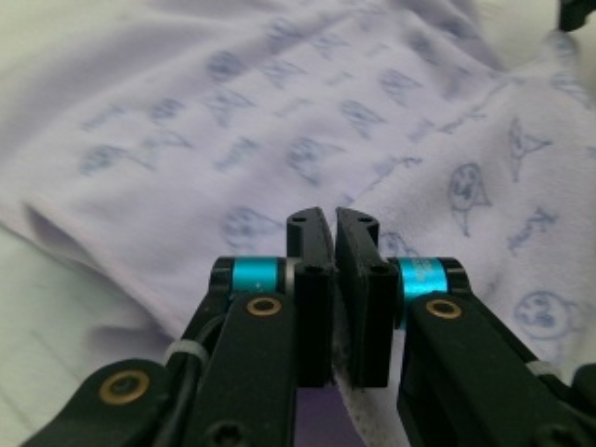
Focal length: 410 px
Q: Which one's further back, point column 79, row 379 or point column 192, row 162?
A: point column 192, row 162
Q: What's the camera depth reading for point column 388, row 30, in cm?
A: 31.6
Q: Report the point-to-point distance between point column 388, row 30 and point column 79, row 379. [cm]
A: 30.8
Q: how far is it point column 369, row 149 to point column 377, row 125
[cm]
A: 2.4
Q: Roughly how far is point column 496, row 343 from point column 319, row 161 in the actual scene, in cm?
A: 17.4
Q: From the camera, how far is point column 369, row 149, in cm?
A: 23.8
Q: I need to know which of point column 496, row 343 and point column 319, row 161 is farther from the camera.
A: point column 319, row 161
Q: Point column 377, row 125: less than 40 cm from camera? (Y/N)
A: Y
